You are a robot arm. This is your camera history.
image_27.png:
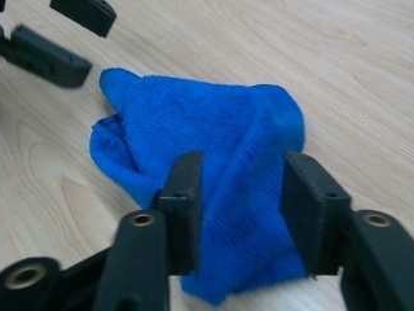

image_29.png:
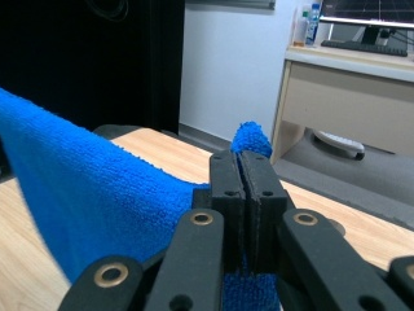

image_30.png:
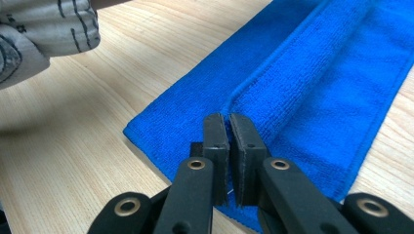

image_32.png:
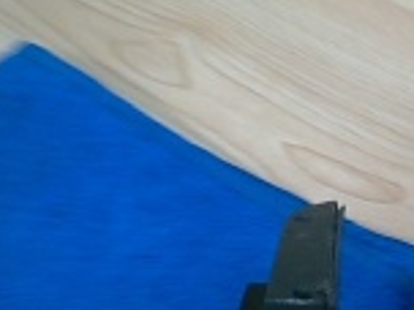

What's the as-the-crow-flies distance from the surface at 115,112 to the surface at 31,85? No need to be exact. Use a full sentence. The surface at 31,85 lies at a distance from the surface at 115,112 of about 3 centimetres.
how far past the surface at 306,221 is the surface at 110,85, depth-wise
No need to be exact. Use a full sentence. With the surface at 306,221 set to zero depth, the surface at 110,85 sits at 10 centimetres.
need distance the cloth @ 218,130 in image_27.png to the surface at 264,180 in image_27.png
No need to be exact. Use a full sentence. The distance from the cloth @ 218,130 in image_27.png to the surface at 264,180 in image_27.png is 4 centimetres.
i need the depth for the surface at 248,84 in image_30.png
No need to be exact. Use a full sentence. From the lens, the surface at 248,84 in image_30.png is about 14 centimetres away.
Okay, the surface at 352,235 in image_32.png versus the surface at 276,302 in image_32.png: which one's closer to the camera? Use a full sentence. Comparing the surface at 352,235 in image_32.png and the surface at 276,302 in image_32.png, the smaller distance from the camera belongs to the surface at 276,302 in image_32.png.
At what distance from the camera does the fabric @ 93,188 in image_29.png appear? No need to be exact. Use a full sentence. The estimated depth of the fabric @ 93,188 in image_29.png from the camera is 11 centimetres.
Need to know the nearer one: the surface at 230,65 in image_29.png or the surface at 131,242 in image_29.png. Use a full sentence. Looking at the surface at 230,65 in image_29.png and the surface at 131,242 in image_29.png, the camera sits closer to the surface at 131,242 in image_29.png.
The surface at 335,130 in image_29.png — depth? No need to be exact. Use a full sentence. The range from the camera to the surface at 335,130 in image_29.png is 150 centimetres.
